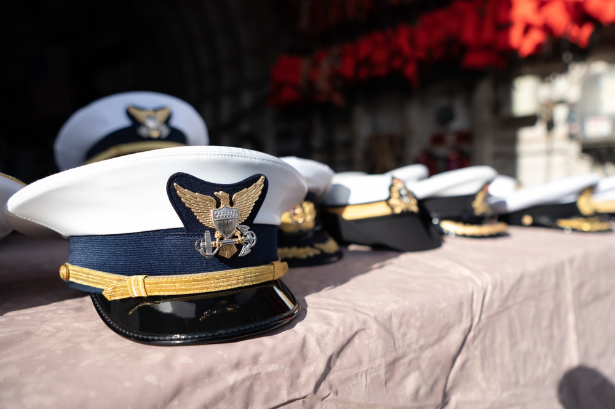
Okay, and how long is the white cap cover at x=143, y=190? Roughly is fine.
Around 0.25 metres long.
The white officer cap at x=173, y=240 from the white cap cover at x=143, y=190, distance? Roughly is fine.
approx 0.05 metres
